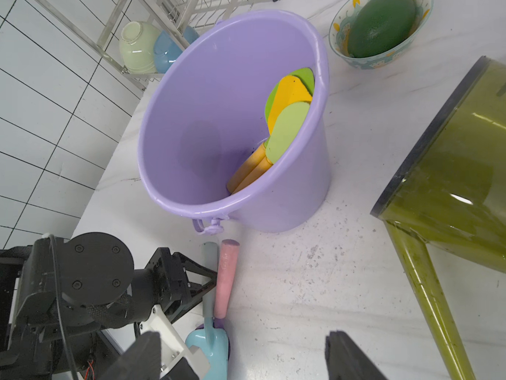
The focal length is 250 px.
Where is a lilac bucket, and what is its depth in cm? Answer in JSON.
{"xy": [203, 128], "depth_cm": 34.9}
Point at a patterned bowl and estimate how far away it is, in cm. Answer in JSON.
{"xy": [340, 35], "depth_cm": 35.9}
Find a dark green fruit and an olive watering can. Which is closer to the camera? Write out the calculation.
Dark green fruit: pixel (380, 30), depth ≈ 31.4 cm
Olive watering can: pixel (495, 191), depth ≈ 18.8 cm
Compare the depths: 18.8 < 31.4
Closer: olive watering can
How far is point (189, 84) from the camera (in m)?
0.309
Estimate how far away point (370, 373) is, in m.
0.071
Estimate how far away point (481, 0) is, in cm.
32.7
